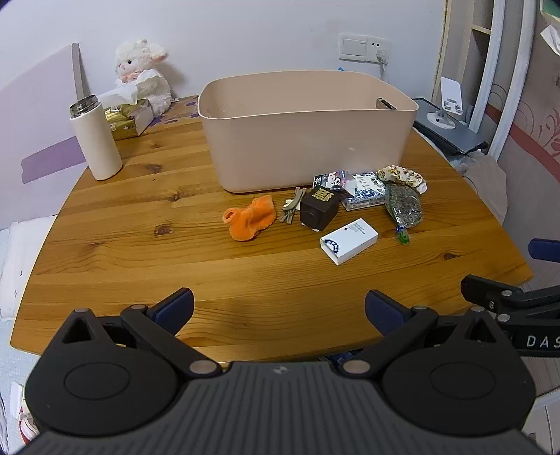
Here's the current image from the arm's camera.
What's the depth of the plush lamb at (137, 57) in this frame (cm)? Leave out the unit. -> 48.1
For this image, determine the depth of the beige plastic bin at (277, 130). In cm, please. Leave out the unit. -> 27.6
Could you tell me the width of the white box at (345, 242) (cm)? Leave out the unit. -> 3.5
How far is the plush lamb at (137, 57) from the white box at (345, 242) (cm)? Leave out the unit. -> 65.8
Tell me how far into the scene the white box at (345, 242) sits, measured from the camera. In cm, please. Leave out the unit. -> 27.7
